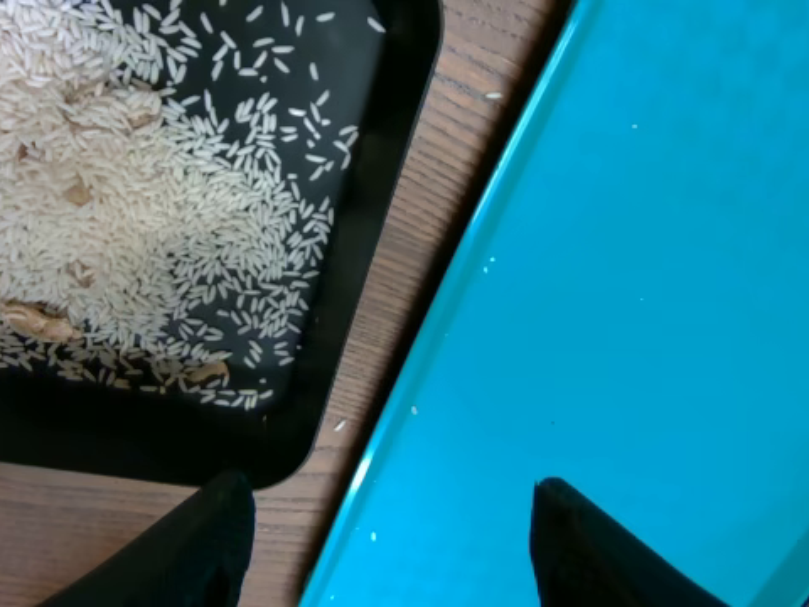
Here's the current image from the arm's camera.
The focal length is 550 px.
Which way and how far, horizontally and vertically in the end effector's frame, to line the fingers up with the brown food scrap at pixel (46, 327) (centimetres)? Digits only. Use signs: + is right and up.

[-12.8, -2.3]

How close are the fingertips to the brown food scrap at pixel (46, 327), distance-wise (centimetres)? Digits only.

16.7

